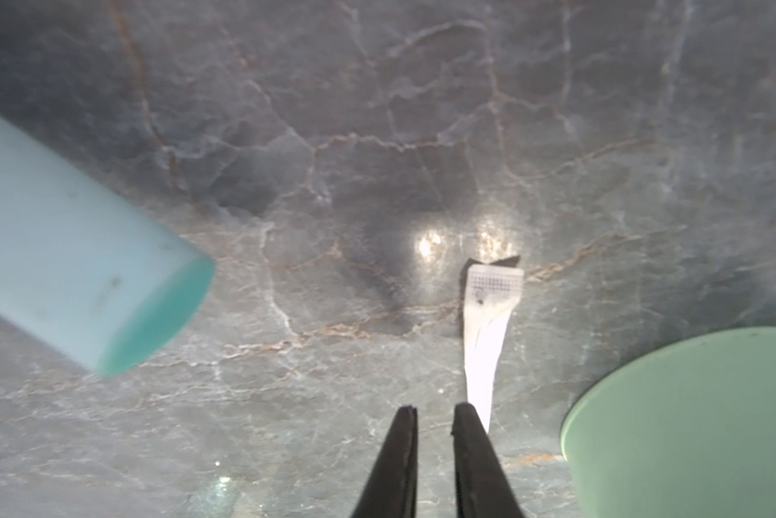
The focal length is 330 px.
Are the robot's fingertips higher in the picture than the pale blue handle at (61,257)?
No.
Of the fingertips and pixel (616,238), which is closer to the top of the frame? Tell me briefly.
Pixel (616,238) is closer to the top edge than the fingertips.
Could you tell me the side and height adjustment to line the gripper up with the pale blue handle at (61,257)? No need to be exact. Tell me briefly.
6 centimetres to the left and 6 centimetres up, roughly.
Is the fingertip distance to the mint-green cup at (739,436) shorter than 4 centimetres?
No.
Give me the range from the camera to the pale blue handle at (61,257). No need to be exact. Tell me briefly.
I'd say 5 centimetres.
